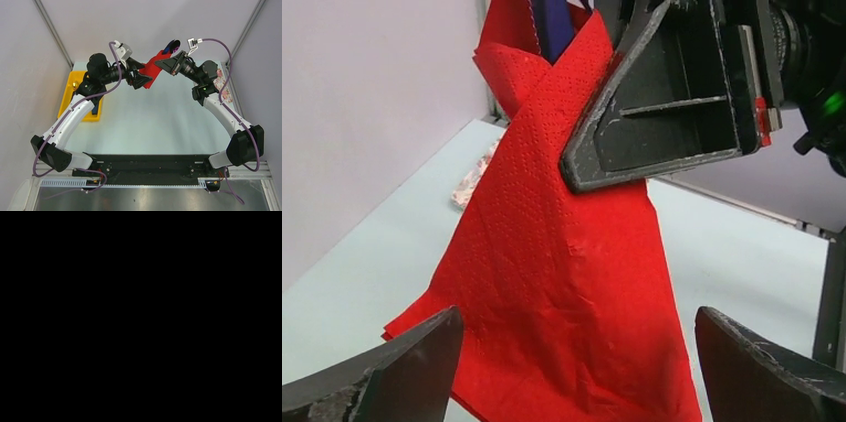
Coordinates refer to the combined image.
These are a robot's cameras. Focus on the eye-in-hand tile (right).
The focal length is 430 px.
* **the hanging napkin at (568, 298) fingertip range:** 1.0 centimeters
